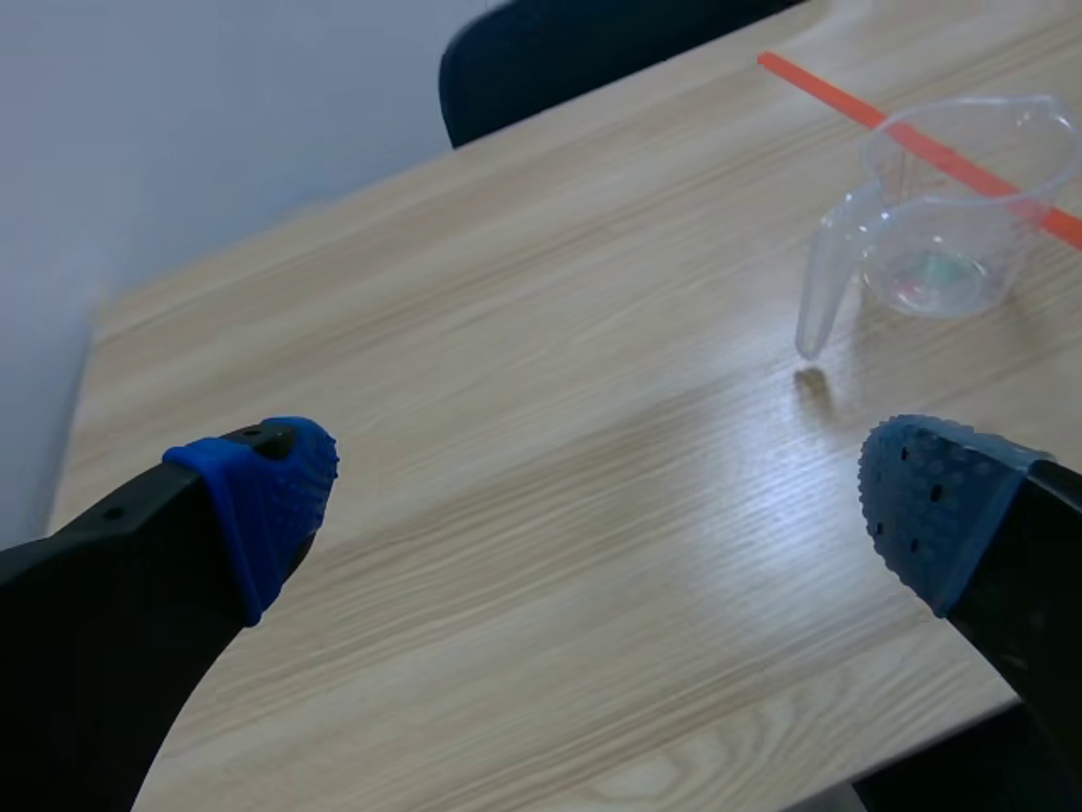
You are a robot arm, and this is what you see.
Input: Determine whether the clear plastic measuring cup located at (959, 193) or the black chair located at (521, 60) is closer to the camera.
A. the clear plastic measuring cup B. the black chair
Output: A
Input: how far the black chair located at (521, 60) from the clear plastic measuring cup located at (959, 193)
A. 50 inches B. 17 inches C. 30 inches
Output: B
